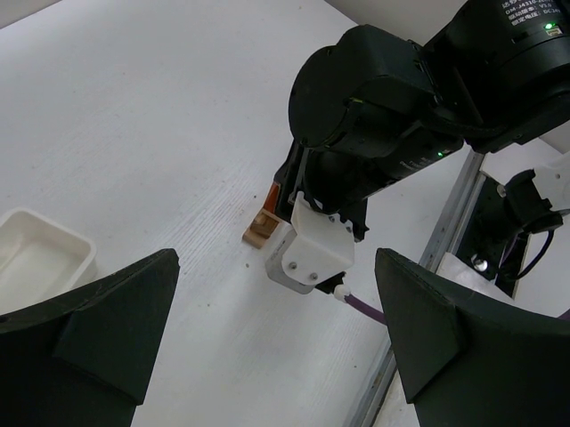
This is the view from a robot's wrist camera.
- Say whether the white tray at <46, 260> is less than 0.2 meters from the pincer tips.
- No
